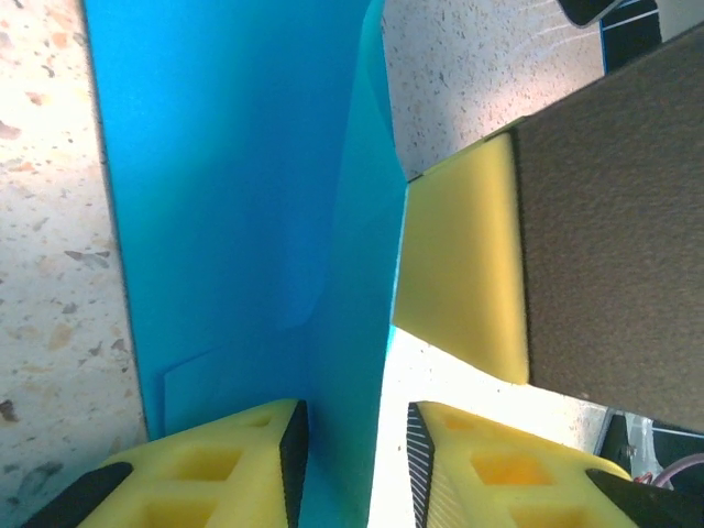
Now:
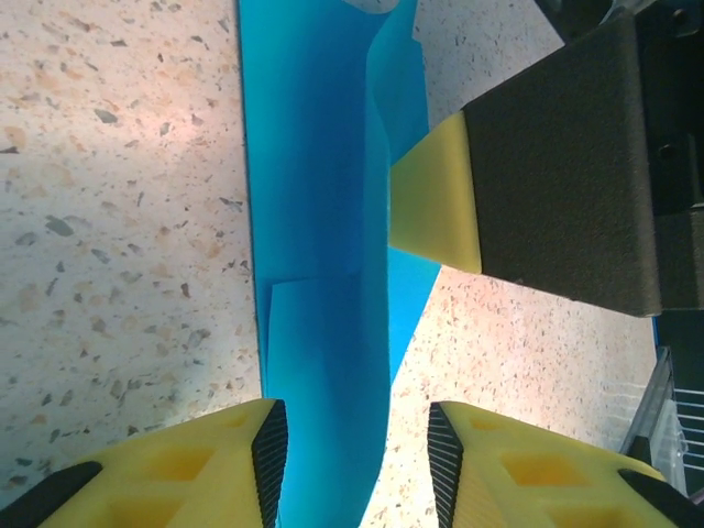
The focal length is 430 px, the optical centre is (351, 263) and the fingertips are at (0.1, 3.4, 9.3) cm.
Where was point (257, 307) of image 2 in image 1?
[146, 405]
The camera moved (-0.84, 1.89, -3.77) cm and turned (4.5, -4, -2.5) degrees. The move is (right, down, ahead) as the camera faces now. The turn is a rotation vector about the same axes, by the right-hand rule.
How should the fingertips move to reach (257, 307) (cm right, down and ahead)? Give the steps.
In image 1: (146, 405)
Lens distortion: small
With the camera's turn undone = (146, 405) rotated by (-4.5, 4, 2.5) degrees = (170, 430)
Parallax in y = 430 - 307 = 123 px
Pixels from centre = 430 - 263 = 167 px
Depth = (focal length * move down - pixels from centre * move ahead) / parallax = (430 * 1.89 - 167 * (-3.77)) / 123 = (812.7 - (-629.59)) / 123 = 1442.29 / 123 = 11.7 cm
Right of the camera = (x - centre x) * depth / focal length = (257 - 351) * 11.7 / 430 = -2.6 cm
Down from the camera = (y - centre y) * depth / focal length = (307 - 263) * 11.7 / 430 = 1.2 cm
Offset = (right, down, depth) - fingertips = (-2.6, 1.2, 11.7) - (0.1, 3.4, 9.3) = (-2.7, -2.2, 2.4) cm
Would closing now pinch that exact spot? no
